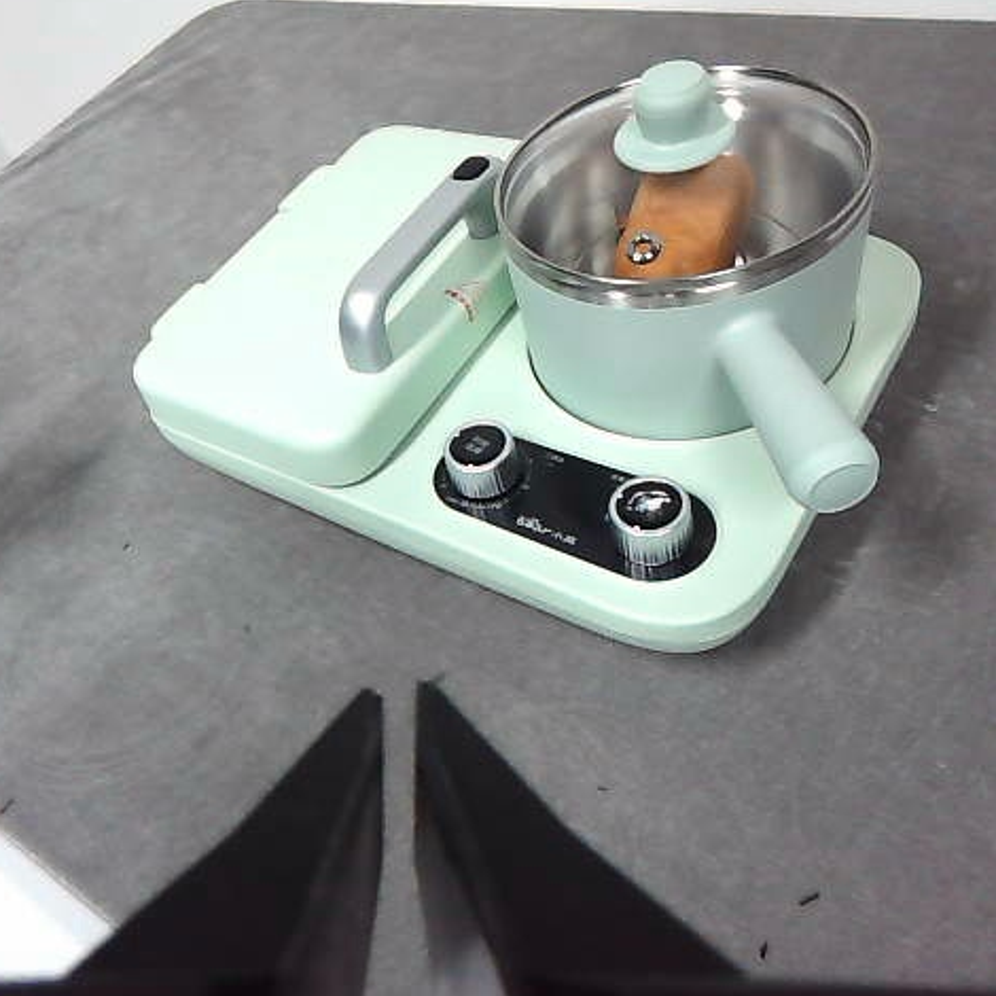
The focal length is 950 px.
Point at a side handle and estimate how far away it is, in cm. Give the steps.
Position in the image: (465, 196)
Edge pixels: (343, 354), (500, 162)
Span in pixels = sqrt((500 - 343)^2 + (354 - 162)^2) = 248 px
True span: about 13.0 cm
Depth = focal length * true span / span in pixels = 950 * 13.0 / 248 = 49.8 cm
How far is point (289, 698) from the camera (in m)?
0.47
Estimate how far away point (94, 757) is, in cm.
47.5
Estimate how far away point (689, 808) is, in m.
0.38
